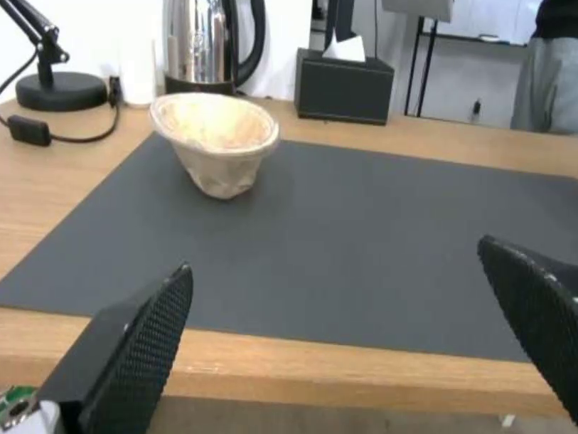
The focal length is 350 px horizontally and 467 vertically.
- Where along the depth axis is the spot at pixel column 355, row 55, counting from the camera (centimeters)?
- Roughly 74.7 cm.
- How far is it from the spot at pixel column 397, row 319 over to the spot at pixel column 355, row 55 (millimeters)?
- Roughly 563 mm.
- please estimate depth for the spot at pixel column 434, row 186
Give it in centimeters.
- Roughly 52.2 cm.
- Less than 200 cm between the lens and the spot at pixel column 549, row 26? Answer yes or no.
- Yes.
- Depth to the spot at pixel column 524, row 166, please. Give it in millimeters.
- Roughly 638 mm.
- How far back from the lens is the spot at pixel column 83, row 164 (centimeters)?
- Roughly 47.0 cm.
